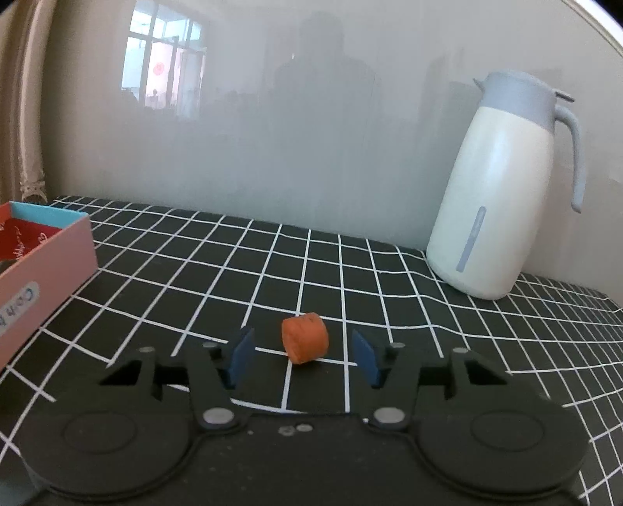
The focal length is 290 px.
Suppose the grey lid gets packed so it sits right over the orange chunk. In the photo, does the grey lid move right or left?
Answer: left
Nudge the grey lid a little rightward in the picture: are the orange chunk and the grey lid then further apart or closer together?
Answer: further apart
